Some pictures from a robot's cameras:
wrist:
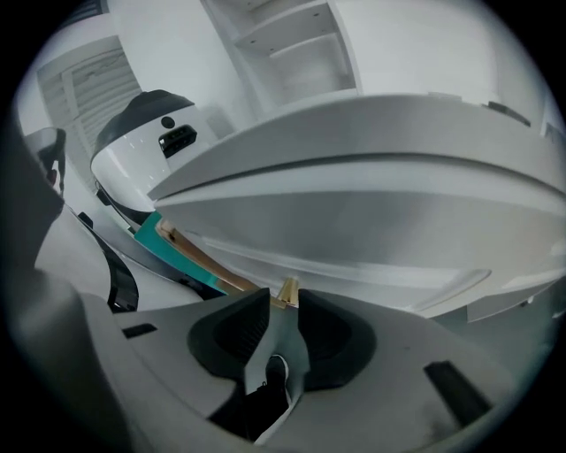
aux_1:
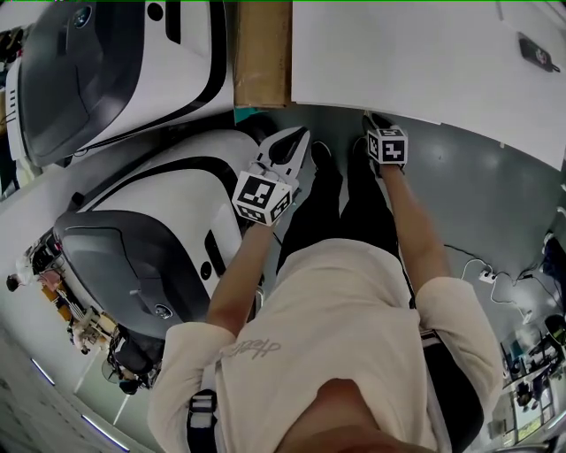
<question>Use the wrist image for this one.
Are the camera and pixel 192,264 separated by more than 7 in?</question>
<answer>Yes</answer>
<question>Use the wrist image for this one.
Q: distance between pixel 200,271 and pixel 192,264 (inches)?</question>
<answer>Approximately 1.8 in</answer>
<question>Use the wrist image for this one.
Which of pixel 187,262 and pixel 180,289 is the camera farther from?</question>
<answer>Pixel 180,289</answer>
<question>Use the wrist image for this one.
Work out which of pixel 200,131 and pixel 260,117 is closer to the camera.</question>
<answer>Pixel 260,117</answer>
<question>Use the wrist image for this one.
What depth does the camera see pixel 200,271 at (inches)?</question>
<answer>Approximately 16.2 in</answer>
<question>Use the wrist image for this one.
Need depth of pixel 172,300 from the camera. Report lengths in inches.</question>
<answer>Approximately 17.1 in</answer>
